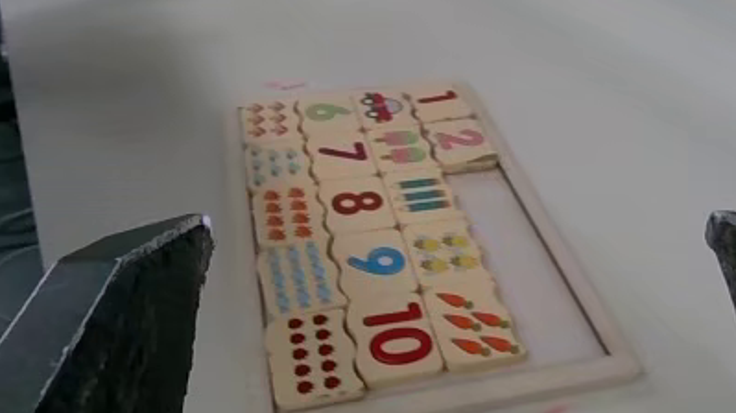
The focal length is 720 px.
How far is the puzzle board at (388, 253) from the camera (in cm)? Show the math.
Real span ≈ 12.7 cm
Endpoints: (236, 277), (553, 228)
Apparent span = √((553 − 236)² + (277 − 228)²) = 321 px
Distance from the camera = focal length × real span / apparent span = 720 × 12.7 / 321 = 28.5 cm
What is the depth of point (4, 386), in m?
0.06
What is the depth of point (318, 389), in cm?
22.7
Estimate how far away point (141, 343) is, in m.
0.08
